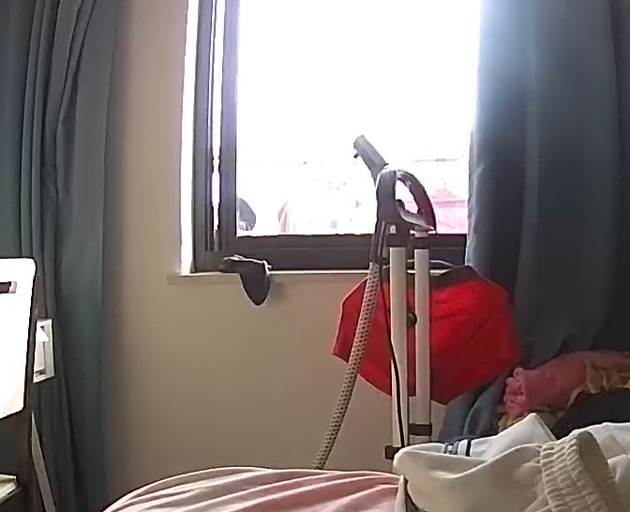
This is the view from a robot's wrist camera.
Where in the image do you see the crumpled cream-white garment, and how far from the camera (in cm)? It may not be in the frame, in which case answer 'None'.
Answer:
(574, 497), 54cm
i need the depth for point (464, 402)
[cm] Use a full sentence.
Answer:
The camera sees point (464, 402) at a depth of 159cm.
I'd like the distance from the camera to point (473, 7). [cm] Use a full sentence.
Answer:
In camera coordinates, point (473, 7) has a depth of 170cm.
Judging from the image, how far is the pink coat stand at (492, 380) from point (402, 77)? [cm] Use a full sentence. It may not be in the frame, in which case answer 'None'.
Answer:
None
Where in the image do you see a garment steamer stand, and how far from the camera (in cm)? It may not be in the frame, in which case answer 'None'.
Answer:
(410, 314), 140cm
